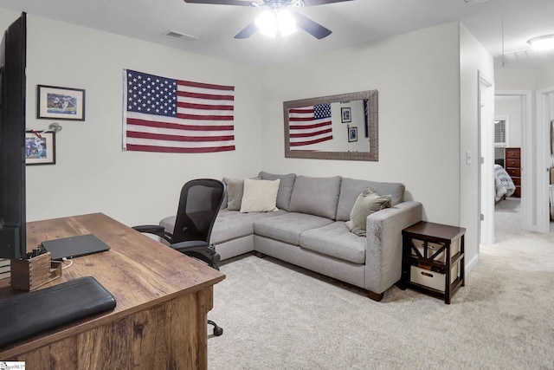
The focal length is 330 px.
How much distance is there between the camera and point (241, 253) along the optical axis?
3.67m

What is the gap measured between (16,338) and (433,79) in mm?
3536

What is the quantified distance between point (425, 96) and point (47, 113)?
3597 millimetres

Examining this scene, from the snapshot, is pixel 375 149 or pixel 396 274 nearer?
pixel 396 274

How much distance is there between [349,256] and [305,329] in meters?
0.77

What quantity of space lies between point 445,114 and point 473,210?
3.64ft

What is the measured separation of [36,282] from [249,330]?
150 centimetres

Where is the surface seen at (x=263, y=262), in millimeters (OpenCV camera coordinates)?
(-150, 861, 3676)

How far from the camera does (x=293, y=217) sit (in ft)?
12.5

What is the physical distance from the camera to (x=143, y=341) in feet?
3.42

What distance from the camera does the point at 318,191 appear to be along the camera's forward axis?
3.89 meters

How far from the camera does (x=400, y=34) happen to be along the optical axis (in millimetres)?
3406

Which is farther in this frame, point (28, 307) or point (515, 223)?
point (515, 223)

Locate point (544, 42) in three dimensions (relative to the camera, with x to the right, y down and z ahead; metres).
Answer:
(2.93, -1.56, 3.60)

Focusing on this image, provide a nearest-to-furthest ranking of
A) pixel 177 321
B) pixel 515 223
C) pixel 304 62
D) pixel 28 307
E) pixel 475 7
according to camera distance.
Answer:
pixel 28 307, pixel 177 321, pixel 475 7, pixel 304 62, pixel 515 223

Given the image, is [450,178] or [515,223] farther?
[515,223]

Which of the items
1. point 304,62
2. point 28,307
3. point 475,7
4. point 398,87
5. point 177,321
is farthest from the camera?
point 304,62

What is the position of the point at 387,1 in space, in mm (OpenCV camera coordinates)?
(895, -1489, 2668)

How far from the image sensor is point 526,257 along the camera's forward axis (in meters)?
3.73

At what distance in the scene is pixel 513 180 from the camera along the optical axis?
8.05 metres

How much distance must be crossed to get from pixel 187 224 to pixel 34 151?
1.70m

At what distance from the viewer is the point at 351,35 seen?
3.48 meters

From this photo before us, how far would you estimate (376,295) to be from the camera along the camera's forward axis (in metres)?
2.71
